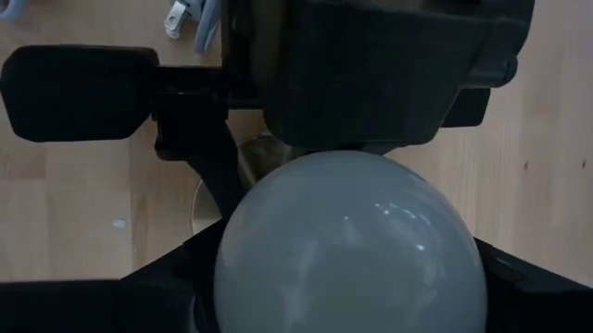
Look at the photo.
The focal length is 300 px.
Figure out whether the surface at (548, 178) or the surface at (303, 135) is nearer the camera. I'd say the surface at (303, 135).
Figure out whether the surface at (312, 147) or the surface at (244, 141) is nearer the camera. I'd say the surface at (312, 147).
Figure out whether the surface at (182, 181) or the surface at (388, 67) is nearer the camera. I'd say the surface at (388, 67).
